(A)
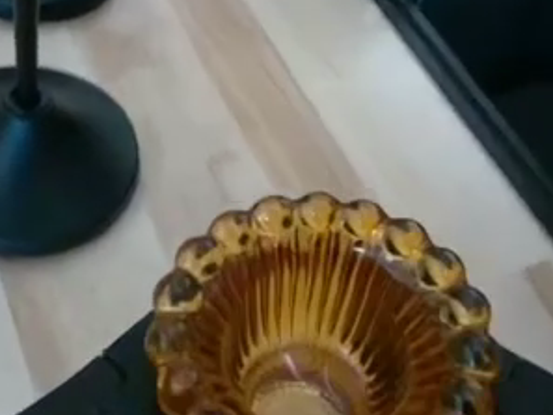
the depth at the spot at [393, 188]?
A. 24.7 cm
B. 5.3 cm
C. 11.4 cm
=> A
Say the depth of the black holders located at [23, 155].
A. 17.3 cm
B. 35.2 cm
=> A
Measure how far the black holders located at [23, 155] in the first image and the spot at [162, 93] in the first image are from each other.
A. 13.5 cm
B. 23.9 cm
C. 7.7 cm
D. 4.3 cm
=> C
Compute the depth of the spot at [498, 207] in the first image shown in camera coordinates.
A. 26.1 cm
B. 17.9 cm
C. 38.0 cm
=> A
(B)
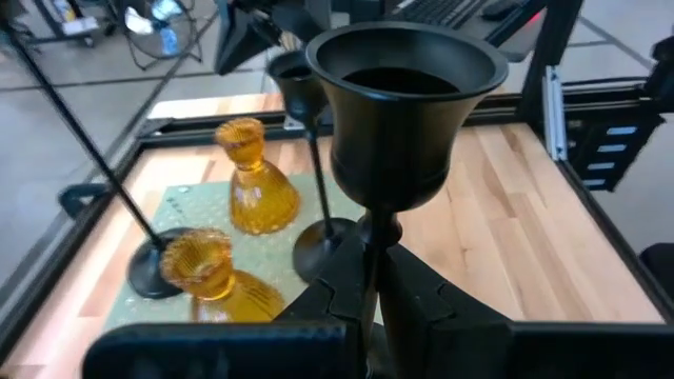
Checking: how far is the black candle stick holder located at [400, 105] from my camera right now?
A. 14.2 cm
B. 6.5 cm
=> B
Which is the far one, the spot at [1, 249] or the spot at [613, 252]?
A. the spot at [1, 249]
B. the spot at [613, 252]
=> A
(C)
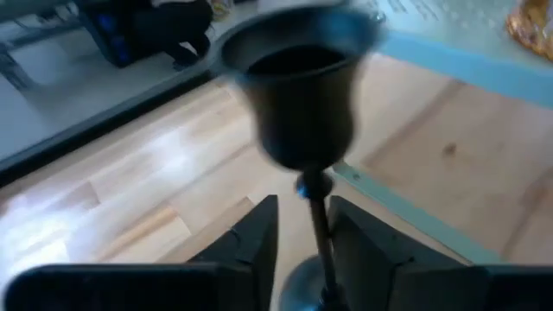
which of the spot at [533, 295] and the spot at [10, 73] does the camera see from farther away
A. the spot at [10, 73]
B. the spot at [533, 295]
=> A
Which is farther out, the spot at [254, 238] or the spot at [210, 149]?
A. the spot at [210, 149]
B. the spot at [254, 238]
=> A
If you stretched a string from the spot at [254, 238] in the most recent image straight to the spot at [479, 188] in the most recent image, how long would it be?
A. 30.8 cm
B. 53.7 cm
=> A
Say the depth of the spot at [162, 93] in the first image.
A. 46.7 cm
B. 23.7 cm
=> B
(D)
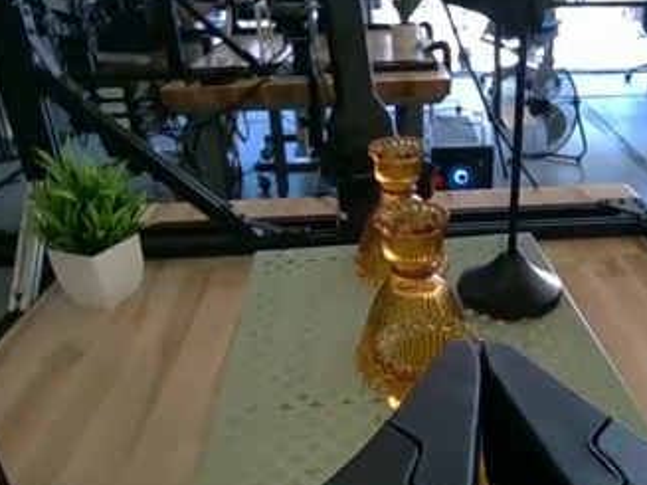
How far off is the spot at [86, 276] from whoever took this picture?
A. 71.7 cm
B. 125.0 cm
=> A
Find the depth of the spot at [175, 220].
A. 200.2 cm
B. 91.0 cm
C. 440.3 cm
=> B
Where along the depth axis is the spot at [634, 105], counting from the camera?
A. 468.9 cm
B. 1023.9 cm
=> A
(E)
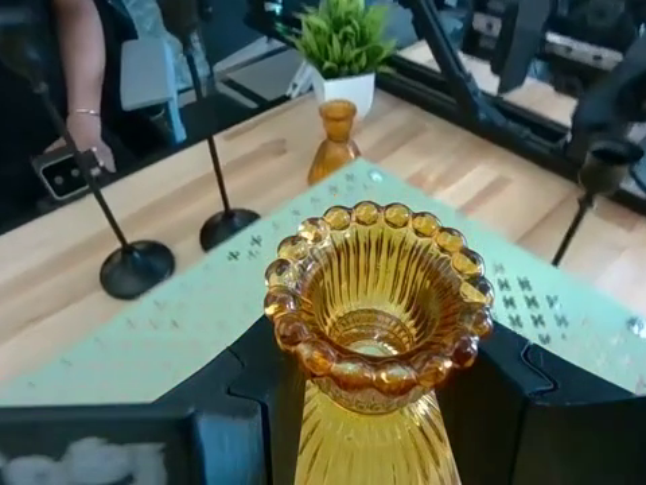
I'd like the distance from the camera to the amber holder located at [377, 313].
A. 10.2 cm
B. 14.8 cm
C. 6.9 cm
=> A
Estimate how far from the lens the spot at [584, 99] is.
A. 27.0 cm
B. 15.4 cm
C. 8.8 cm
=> A
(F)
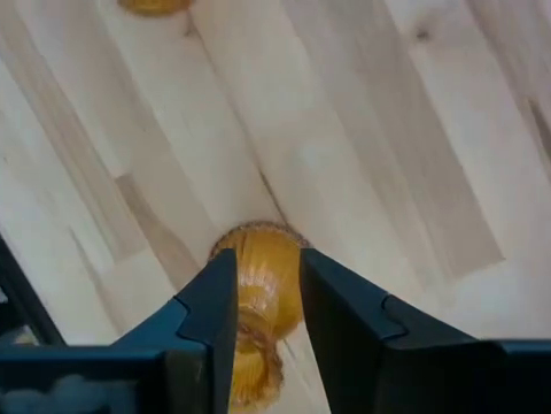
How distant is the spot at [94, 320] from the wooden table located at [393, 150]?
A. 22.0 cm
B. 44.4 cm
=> A
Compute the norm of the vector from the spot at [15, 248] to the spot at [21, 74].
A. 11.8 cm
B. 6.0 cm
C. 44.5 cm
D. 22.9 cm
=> A
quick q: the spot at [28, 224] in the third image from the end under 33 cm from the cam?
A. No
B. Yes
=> A
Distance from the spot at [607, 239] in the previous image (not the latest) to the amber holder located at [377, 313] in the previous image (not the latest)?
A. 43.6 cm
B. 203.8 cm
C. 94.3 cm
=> A
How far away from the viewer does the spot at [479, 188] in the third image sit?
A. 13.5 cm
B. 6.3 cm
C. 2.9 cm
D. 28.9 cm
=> D
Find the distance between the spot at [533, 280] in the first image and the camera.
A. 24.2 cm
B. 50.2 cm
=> A
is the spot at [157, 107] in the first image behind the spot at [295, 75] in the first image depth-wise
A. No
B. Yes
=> A
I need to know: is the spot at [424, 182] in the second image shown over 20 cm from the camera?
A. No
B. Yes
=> A
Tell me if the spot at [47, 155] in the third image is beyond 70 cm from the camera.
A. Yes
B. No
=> B
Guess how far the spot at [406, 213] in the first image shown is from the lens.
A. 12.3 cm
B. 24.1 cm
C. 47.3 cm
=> B
